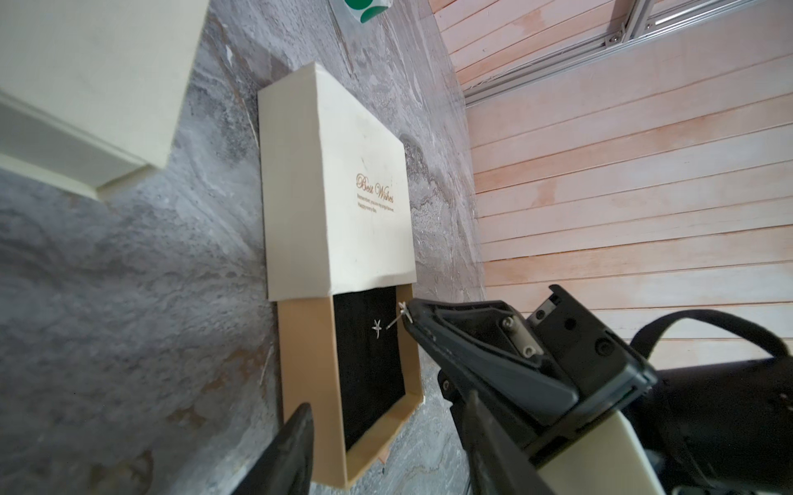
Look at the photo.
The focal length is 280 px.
**The drawer-style jewelry box at (339, 193): still ahead of the fingertips after they advance 2.5 centimetres in the direction they face? Return a boolean.**
true

**The drawer-style jewelry box at (339, 193) - right of the hand or not? Return a boolean.**
false

**How much up or down, in gripper terms, separates the jaws' aim from the drawer-style jewelry box at (339, 193)? No need to be exact.**
up: 6 centimetres

